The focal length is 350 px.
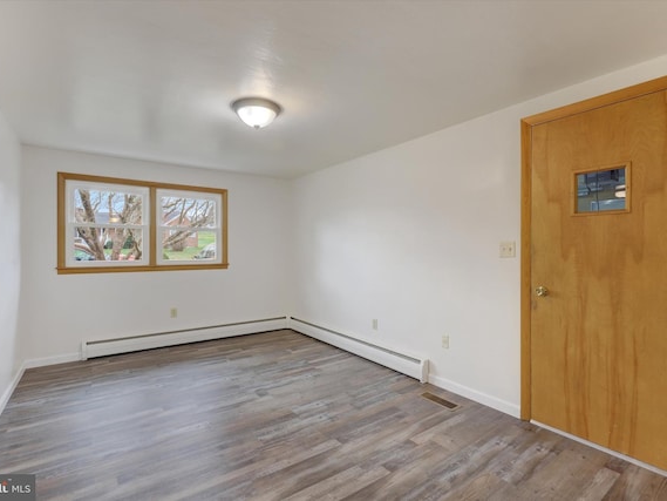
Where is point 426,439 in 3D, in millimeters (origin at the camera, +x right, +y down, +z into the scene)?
(618, 1263, 2352)

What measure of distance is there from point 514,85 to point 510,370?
206 centimetres

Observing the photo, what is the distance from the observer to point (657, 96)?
79.6 inches

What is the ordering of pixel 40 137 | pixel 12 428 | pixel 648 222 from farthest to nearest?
pixel 40 137, pixel 12 428, pixel 648 222

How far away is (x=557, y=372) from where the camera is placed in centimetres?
243

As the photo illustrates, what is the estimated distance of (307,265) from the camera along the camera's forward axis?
17.2ft

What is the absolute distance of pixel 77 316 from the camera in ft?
13.0

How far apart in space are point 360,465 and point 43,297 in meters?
3.81

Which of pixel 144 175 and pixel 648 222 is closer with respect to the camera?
pixel 648 222

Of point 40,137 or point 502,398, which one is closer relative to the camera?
point 502,398

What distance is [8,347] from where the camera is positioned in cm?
307

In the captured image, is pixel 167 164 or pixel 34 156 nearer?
pixel 34 156

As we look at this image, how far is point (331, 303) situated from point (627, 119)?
3.54m

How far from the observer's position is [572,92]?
2388 millimetres

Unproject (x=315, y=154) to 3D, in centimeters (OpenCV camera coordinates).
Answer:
(-21, -112, 409)

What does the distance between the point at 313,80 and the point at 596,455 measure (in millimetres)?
2946

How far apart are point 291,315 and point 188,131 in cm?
322

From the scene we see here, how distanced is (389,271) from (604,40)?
2.51 metres

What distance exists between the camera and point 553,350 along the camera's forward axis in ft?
8.04

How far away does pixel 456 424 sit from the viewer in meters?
2.55

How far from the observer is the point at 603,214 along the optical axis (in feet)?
7.30

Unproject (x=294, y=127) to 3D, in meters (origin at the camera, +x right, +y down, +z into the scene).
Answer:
(-0.35, -1.12, 3.17)

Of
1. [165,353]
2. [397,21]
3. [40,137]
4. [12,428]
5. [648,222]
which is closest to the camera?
[397,21]
